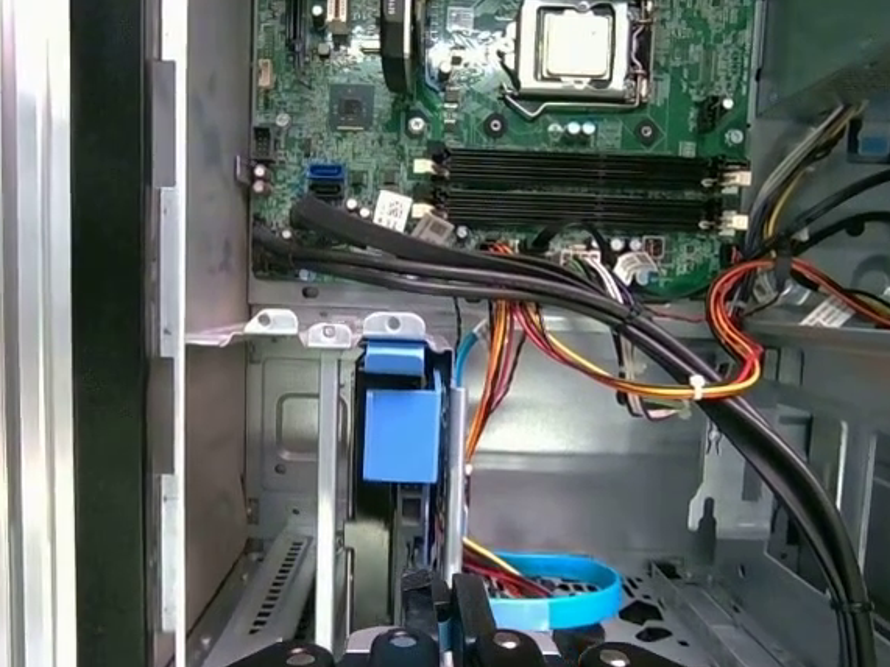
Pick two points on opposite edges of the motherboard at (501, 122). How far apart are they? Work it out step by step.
Real span ≈ 24.2 cm
Endpoints: (254, 111), (746, 133)
Span in pixels = √((746 - 254)² + (133 - 111)²) = 492 px
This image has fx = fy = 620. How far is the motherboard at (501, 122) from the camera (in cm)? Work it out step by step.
Depth = focal length · real span / span in pixels = 620 · 24.2 / 492 = 30.5 cm
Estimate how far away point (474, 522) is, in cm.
33.3
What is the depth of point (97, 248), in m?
0.153
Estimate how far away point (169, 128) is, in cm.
15.7
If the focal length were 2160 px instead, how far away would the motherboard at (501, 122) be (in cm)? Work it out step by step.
Depth = focal length · real span / span in pixels = 2160 · 24.2 / 492 = 106.2 cm
